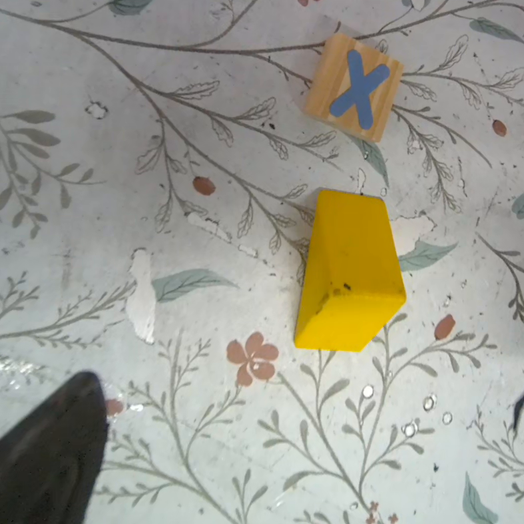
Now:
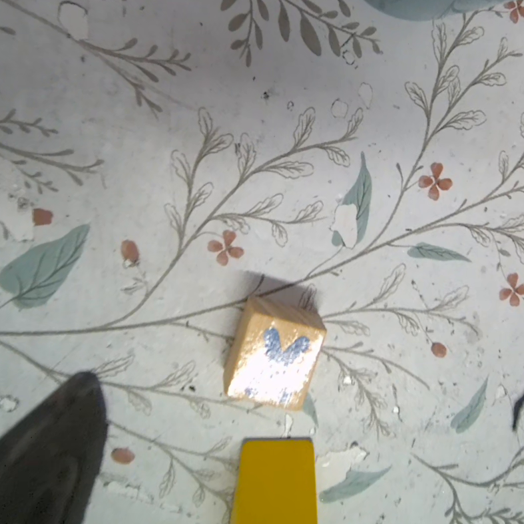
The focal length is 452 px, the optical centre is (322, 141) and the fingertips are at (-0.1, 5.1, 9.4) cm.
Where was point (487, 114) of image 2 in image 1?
out of view
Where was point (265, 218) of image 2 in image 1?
out of view
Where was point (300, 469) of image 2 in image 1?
[377, 224]
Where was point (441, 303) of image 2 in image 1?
[501, 81]
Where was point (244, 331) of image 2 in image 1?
[323, 73]
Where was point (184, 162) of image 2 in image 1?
out of view
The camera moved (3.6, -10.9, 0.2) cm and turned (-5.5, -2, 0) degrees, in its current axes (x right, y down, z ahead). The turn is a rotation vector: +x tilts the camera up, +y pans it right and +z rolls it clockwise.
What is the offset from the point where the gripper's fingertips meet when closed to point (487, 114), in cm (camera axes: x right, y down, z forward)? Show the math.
Match in image 1: out of view, so can't triangulate
Estimated depth ≈ 18.9 cm
Right of the camera = (x − centre x) × depth / focal length = (487 − 322) × 18.9 / 452 = 6.9 cm
Down from the camera = (y − centre y) × depth / focal length = (114 − 141) × 18.9 / 452 = -1.1 cm
Offset = (right, down, depth) − fingertips = (6.9, -1.1, 18.9) − (-0.1, 5.1, 9.4) = (7.0, -6.2, 9.5) cm
Between the fingers? no
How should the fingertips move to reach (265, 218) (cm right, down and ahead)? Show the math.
Match in image 1: out of view, so can't triangulate
Estimated depth ≈ 17.0 cm
Right of the camera ≈ -2.1 cm
Down from the camera ≈ 2.7 cm
Offset = (right, down, depth) − fingertips = (-2.1, 2.7, 17.0) − (-0.1, 5.1, 9.4) = (-2.0, -2.4, 7.6) cm
Between the fingers? no
